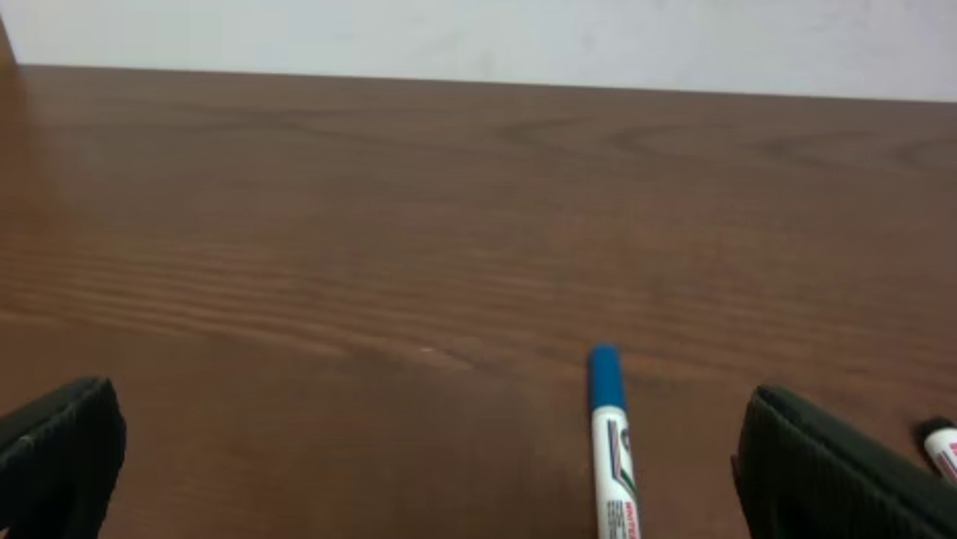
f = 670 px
1. Tell me the sideways offset of the blue-capped marker @ (611, 444) relative to the end effector. Report lengths in cm. Roughly is fine. Just the number. Positive means left.
-8
2. What forward advance puts the fingertips level with the blue-capped marker @ (611, 444)? Report lengths in cm. Roughly is fine. Just the number.
12
